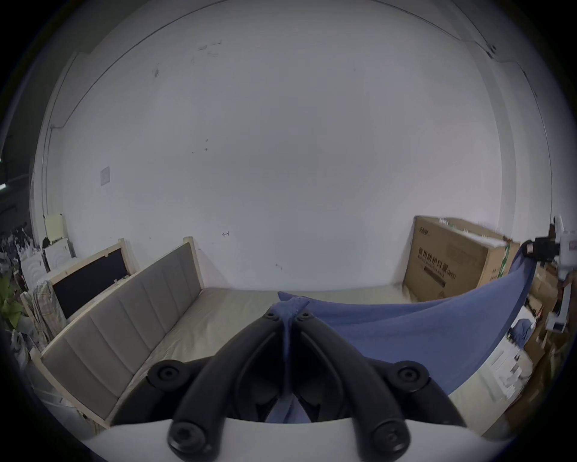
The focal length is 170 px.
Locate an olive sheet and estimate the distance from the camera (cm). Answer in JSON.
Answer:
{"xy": [218, 310], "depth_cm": 90.4}

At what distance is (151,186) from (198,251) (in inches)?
24.84

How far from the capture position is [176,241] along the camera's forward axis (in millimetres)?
1092

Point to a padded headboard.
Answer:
[124, 318]

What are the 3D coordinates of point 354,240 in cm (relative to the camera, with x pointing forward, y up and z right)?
(101.5, -5.4, 41.1)

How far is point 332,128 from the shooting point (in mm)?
847

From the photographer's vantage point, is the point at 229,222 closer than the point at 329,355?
No

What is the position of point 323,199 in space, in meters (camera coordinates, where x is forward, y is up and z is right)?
(0.963, 0.188, 0.202)

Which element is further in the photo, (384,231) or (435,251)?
(384,231)

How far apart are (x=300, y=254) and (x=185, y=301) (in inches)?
31.26

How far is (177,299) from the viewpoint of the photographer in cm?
81.4

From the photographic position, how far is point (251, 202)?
0.99 metres

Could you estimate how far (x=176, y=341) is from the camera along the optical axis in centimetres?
62.2

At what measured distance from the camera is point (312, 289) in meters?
1.12

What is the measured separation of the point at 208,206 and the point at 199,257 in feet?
1.26

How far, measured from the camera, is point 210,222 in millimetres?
1039

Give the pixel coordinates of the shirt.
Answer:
(421, 331)

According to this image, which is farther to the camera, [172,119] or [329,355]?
[172,119]

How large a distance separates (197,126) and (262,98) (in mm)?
458

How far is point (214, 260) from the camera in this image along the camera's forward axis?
1108 millimetres
